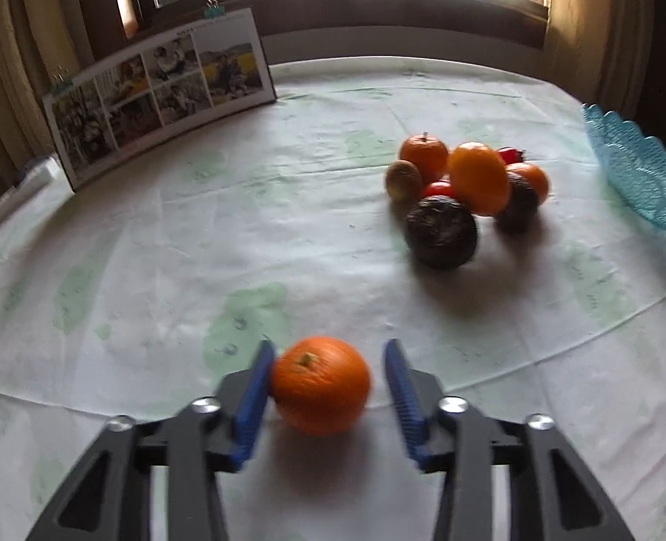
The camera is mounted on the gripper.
Depth estimate for the counter seen at (185,250), please. Reply in plain English.
=> The depth is 18.6 cm.
what depth is the point at (88,177) at
Reply in plain English.
=> Its depth is about 27.3 cm.
In terms of distance to the camera, which is greater: the orange seen at (320,385) or the point at (114,206)? Reply in plain English.
=> The point at (114,206) is farther.
Which is closest to the camera between the point at (152,81) and the point at (355,21)? Reply in plain English.
=> The nearer one is the point at (152,81).
What's the spatial distance between the counter seen at (185,250) and the orange seen at (320,385)? Reply in plain English.
=> 14.0 cm
What is the Euclidean distance between the point at (152,81) and the point at (255,222)? Reply in plain English.
=> ~26.1 cm
The point at (314,318) is how far from the camera? Reply in plain English.
=> 14.9 cm, roughly.
